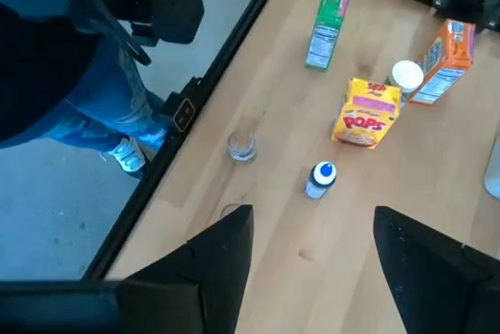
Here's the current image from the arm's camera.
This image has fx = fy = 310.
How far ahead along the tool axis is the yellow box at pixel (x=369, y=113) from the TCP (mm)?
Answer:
309 millimetres
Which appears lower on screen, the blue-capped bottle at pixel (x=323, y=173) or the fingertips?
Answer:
the fingertips
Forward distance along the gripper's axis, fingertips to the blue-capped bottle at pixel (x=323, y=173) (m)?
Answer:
0.262 metres
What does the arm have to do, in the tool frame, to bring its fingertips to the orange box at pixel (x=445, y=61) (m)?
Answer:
right by 0.209 metres; up by 0.045 metres; forward by 0.355 metres
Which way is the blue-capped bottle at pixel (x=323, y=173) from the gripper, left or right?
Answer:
right
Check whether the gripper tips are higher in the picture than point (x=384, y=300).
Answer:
yes
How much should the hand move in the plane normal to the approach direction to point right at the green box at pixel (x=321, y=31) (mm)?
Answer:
right by 39 millimetres; up by 86 millimetres
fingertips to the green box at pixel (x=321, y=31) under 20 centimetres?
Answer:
no
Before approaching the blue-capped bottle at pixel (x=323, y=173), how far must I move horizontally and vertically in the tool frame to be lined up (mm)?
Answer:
right by 34 millimetres; down by 87 millimetres
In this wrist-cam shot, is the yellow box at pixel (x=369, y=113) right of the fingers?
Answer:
yes
